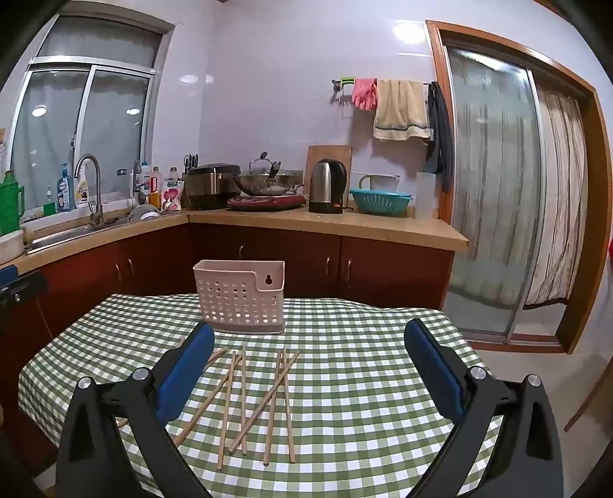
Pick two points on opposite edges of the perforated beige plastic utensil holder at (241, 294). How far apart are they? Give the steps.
True size ≈ 15.7 cm
Edges: (238, 260), (238, 332)
Size in the image = 332 − 260 = 72 px
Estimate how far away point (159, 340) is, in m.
0.416
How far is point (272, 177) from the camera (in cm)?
94.1
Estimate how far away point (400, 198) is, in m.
0.916
